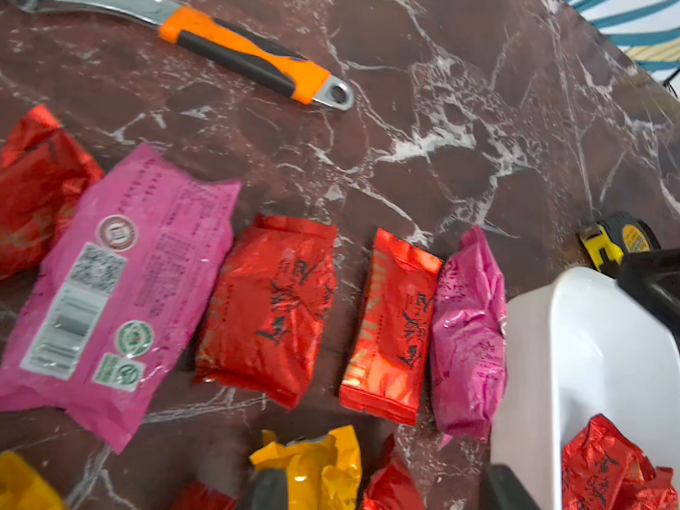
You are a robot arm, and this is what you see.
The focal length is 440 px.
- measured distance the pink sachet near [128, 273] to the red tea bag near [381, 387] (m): 0.149
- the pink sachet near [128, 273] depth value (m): 0.190
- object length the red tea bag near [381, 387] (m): 0.105
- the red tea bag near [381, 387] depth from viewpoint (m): 0.263
